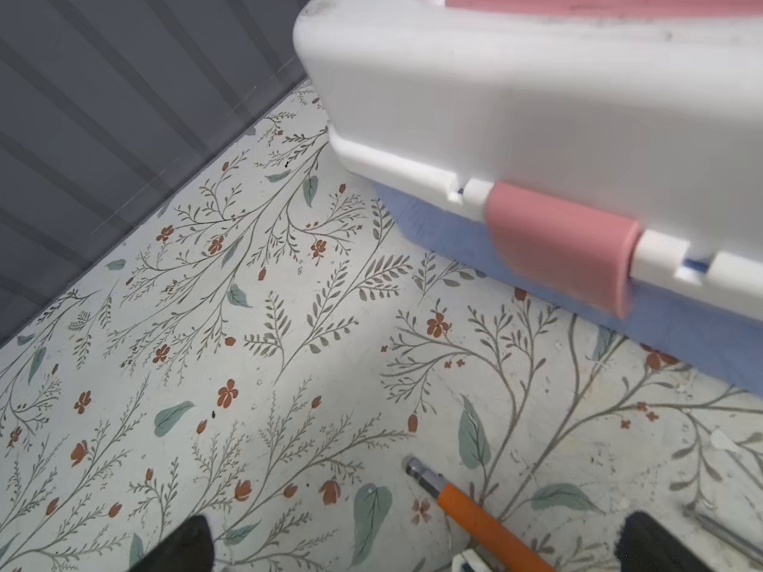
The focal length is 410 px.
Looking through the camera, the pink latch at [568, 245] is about 5.0 inches away.
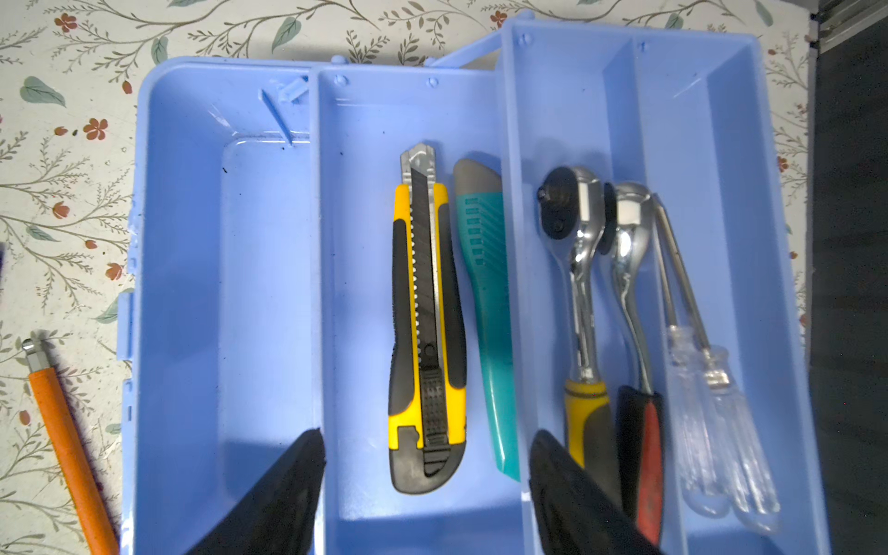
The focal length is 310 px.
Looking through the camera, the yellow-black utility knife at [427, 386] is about 5.9 inches away.
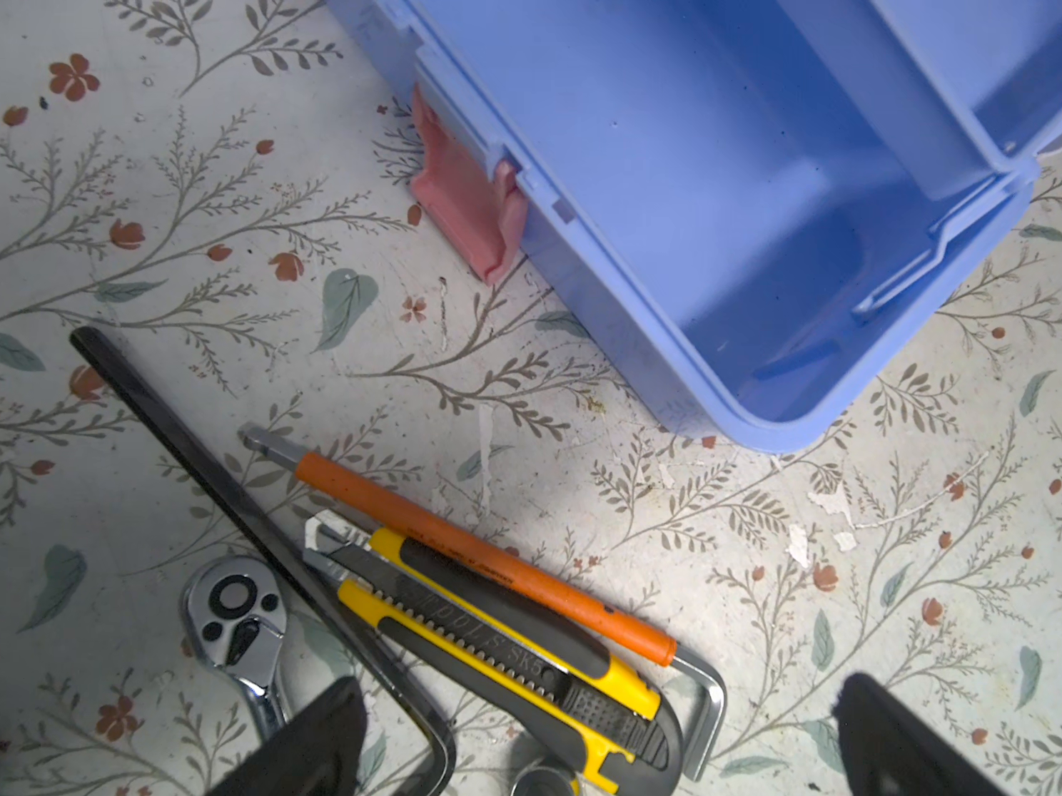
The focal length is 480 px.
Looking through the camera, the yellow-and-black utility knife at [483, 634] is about 7.1 inches away.
